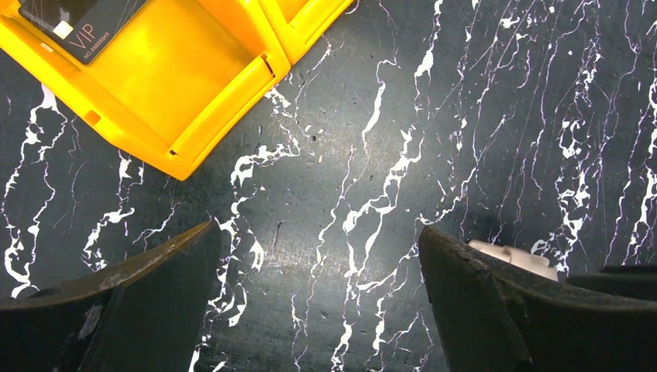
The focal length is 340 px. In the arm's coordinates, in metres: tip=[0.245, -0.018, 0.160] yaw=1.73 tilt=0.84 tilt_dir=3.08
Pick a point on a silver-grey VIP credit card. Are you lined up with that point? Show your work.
Silver-grey VIP credit card: pixel (80, 23)
Spot straight below the gripper: (279, 198)
Gap right in the picture ~ -0.146 m
Gap up in the picture ~ 0.134 m
Picture right, in the arm's axes = (cos(yaw), sin(yaw)) = (cos(1.73), sin(1.73)) = (-0.159, 0.987)
Picture up, in the arm's axes = (-sin(yaw), cos(yaw)) = (-0.987, -0.159)
Move = gap right * picture right + gap up * picture up = -0.146 * (-0.159, 0.987) + 0.134 * (-0.987, -0.159) = (-0.109, -0.165) m
Goal = tip + move = (0.245, -0.018) + (-0.109, -0.165) = (0.136, -0.183) m
Length of the move = sqrt((-0.109)**2 + (-0.165)**2) = 0.198 m
Lined up (within 0.02 m)? 0.198 >= 0.02, so no
